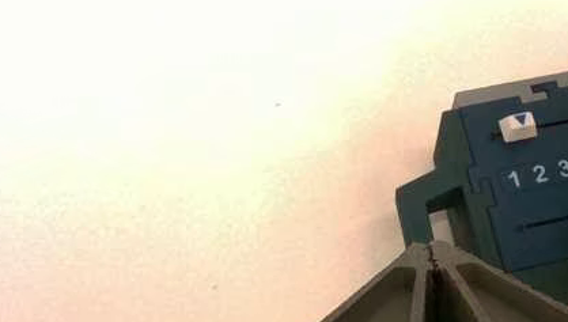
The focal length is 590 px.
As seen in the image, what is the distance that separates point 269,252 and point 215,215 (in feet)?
0.157

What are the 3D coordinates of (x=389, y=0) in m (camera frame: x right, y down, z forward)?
(0.086, -0.131, 0.472)

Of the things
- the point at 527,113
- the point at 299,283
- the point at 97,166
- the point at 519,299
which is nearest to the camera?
the point at 519,299

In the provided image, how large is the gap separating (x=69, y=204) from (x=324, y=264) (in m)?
0.187

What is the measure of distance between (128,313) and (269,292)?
3.69 inches

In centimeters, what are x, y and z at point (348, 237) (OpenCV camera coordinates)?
(4.6, 5.3, 40.6)

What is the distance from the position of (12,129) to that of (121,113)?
8.0cm

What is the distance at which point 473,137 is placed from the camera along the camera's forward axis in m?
0.326

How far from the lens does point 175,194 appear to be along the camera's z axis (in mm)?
439

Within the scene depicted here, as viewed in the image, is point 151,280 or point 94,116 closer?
point 151,280

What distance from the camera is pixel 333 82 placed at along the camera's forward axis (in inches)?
17.82

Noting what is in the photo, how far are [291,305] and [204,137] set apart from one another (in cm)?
14.0

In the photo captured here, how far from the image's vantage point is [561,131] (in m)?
0.319

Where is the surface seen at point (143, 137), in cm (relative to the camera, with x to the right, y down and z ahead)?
(-10.1, -1.7, 46.0)

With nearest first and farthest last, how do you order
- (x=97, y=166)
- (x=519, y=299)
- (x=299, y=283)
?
(x=519, y=299), (x=299, y=283), (x=97, y=166)

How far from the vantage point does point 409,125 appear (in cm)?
42.9

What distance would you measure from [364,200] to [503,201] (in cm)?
12.2

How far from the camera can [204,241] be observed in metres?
0.422

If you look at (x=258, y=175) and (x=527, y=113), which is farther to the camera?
(x=258, y=175)

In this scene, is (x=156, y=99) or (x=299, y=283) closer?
(x=299, y=283)

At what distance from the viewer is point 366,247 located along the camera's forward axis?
40.1 cm

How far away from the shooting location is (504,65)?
435 mm

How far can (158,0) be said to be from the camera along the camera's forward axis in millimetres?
505
